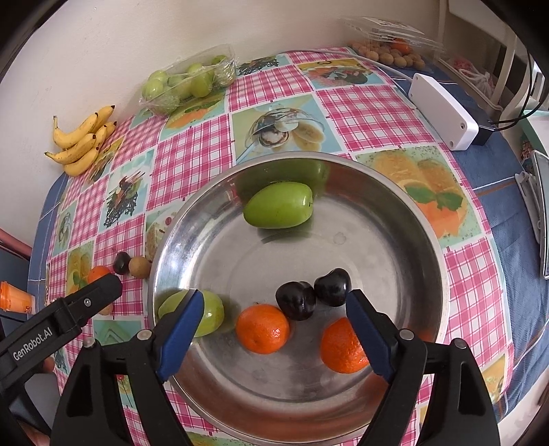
How much jaw opening does the dark cherry at (296, 299) require? Reply in plain English. Answer: 2.7 cm wide.
How far away from the viewer does the dark cherry at (296, 299) sit? Reply in plain English. Answer: Roughly 13.5 cm.
